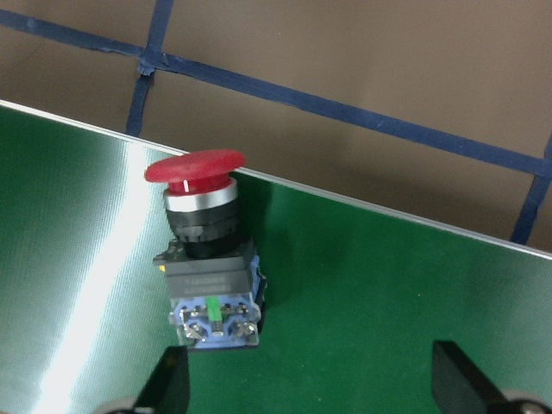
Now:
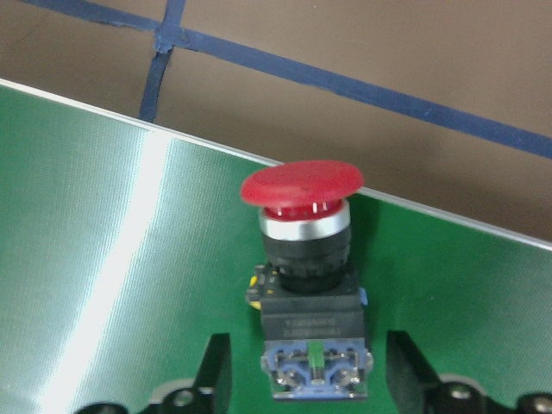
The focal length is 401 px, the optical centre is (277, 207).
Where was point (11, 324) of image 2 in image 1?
[14, 314]
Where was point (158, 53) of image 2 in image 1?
[142, 75]
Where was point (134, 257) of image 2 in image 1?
[122, 251]
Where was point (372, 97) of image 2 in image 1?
[329, 111]
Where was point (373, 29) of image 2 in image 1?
[329, 52]
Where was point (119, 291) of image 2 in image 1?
[109, 281]
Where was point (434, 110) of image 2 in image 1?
[383, 121]
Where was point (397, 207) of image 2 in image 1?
[342, 203]
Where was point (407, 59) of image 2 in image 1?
[359, 78]
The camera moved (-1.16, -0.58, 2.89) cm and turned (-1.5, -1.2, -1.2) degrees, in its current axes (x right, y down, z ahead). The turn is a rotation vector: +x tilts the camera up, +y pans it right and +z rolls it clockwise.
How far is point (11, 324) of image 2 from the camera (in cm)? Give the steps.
In image 1: (14, 314)
Lens distortion: small
With the camera's turn undone = (14, 314) rotated by (1.5, 1.2, 1.2) degrees = (25, 296)
Shift in y = 296 - 324 = -28 px
Pixels from centre = 296 - 207 = 89 px
Depth = (focal length * move down - pixels from centre * move ahead) / shift = (401 * (-0.58) - 89 * 2.89) / (-28) = (-232.58 - 257.21) / (-28) = -489.79 / (-28) = 17.5 cm
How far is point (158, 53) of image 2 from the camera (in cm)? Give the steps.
In image 1: (142, 75)
Lens distortion: small
With the camera's turn undone = (142, 75) rotated by (1.5, 1.2, 1.2) degrees = (153, 61)
Shift in y = 61 - 53 = 8 px, too small to triangulate
Depth by eye ≈ 21.7 cm
